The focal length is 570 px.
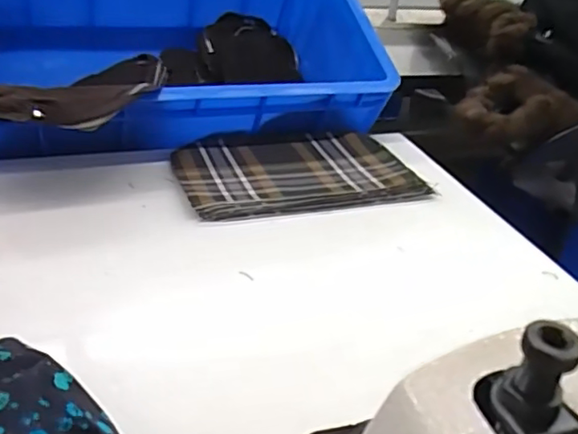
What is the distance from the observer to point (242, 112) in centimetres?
67.5

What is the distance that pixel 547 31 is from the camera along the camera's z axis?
0.99 m

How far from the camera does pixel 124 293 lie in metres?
0.47

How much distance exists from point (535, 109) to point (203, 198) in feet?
2.09

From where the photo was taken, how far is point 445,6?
1.14m

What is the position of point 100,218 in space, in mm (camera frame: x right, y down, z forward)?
(-177, 1, 535)

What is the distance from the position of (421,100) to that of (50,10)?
68.6cm

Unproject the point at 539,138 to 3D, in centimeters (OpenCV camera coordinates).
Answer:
(41.6, -13.0, 94.7)

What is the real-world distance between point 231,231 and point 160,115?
0.18 metres

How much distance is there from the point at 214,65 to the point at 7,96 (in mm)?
380

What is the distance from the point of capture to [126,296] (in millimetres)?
472

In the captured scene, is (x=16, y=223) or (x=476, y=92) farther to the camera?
(x=476, y=92)

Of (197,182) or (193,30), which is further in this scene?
(193,30)

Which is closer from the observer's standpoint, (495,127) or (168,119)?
(168,119)

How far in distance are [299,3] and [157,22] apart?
234mm

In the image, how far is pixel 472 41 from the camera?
1.09 m

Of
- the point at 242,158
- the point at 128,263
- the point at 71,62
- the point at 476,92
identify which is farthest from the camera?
the point at 476,92

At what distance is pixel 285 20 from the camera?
98.1 cm

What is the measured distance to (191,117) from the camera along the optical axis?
65.7 centimetres

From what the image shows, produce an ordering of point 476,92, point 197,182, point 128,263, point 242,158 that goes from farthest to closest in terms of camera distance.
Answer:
point 476,92, point 242,158, point 197,182, point 128,263

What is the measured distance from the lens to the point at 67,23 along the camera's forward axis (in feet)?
2.85

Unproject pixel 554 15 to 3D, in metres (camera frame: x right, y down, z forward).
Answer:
(0.458, -0.347, 0.983)

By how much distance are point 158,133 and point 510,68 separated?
0.67m
